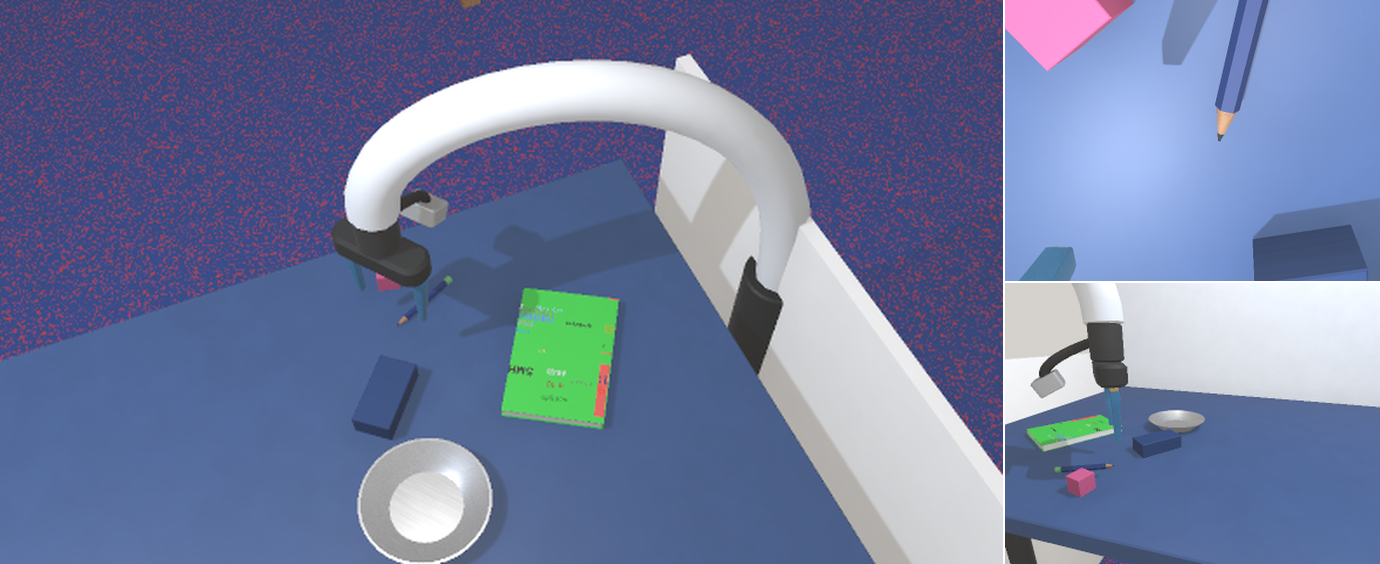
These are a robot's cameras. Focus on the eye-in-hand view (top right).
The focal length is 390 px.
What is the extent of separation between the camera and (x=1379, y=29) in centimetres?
13.5

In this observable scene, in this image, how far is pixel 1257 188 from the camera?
0.174 metres

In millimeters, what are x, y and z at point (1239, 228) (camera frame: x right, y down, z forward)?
(23, 43, 186)

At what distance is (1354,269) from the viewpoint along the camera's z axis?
0.508ft

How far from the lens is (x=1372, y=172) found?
164mm

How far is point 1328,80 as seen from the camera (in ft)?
0.481

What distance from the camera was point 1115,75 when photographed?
15.6 centimetres

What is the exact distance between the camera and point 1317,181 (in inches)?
6.66

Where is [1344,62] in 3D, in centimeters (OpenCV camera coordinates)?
(5.8, -3.0, 14.3)

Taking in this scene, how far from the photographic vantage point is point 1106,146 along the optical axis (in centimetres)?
17.2

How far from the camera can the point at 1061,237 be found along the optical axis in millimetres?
200
